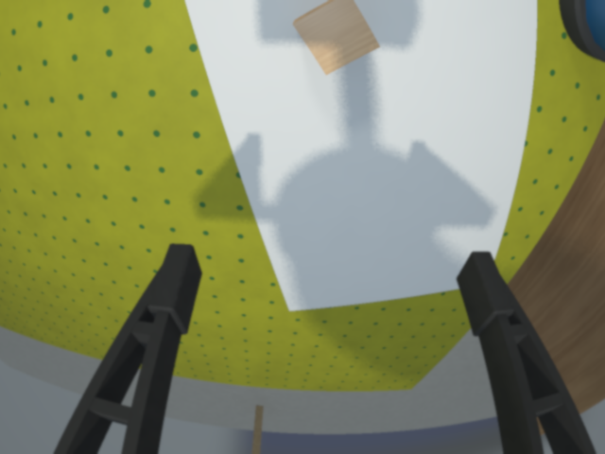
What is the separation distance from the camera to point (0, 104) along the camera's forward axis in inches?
7.52

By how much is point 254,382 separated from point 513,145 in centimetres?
53.9

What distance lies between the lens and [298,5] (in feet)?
0.54

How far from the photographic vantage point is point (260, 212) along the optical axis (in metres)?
0.27

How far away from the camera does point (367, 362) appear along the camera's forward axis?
0.47 meters

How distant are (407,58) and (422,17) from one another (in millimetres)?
30

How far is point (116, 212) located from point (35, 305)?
0.35m

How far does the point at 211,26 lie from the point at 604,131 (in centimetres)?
61.4

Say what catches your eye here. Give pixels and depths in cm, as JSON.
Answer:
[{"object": "cube", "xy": [336, 34], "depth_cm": 15.0}]

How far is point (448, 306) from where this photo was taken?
1.225 ft

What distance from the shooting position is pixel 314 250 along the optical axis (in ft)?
1.00

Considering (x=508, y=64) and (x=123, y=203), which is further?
(x=123, y=203)

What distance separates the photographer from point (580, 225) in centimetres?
43.0

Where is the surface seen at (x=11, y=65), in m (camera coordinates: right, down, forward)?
(-0.249, -0.139, 0.170)

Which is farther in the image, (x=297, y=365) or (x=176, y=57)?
(x=297, y=365)

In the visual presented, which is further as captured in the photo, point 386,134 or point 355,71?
point 386,134

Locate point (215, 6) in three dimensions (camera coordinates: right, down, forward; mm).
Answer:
(-55, -139, 164)

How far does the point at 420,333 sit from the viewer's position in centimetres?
41.5
